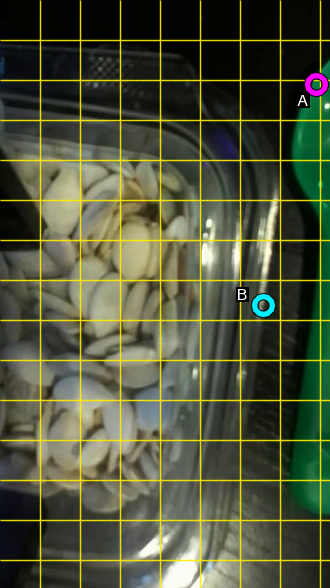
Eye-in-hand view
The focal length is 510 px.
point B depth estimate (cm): 19
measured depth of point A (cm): 17
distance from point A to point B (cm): 8
